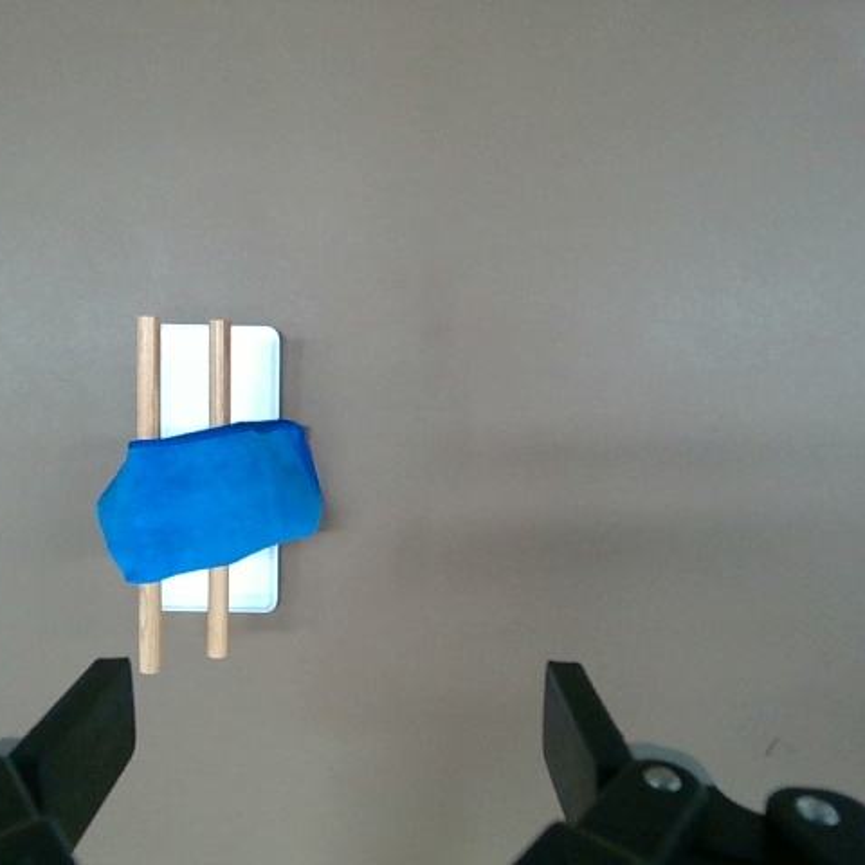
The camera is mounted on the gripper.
Query: The cloth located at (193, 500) closer than 16 centimeters to the fingertips?
Result: no
